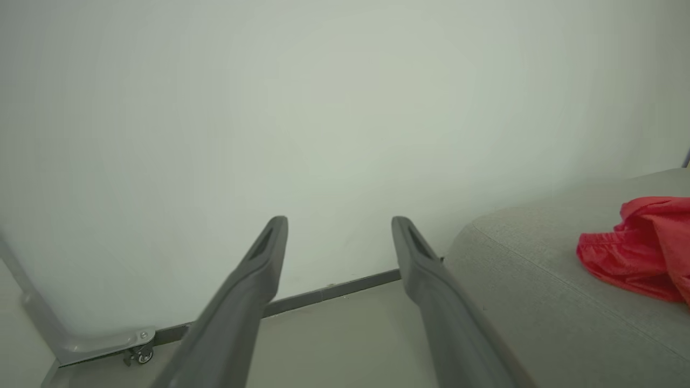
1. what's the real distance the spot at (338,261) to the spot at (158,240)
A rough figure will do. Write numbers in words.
Four hundred ninety millimetres.
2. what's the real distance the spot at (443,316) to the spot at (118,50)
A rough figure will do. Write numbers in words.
Seven hundred three millimetres.
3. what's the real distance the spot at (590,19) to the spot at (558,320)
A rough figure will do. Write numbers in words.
Nine hundred seventy-three millimetres.
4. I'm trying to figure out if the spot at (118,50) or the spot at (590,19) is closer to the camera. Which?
The spot at (118,50).
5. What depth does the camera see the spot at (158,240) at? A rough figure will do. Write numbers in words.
Six hundred twenty-nine millimetres.
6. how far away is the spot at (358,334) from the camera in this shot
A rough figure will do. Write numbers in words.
Seven hundred forty-eight millimetres.
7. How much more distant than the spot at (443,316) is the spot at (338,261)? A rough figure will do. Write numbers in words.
Seven hundred sixty-seven millimetres.
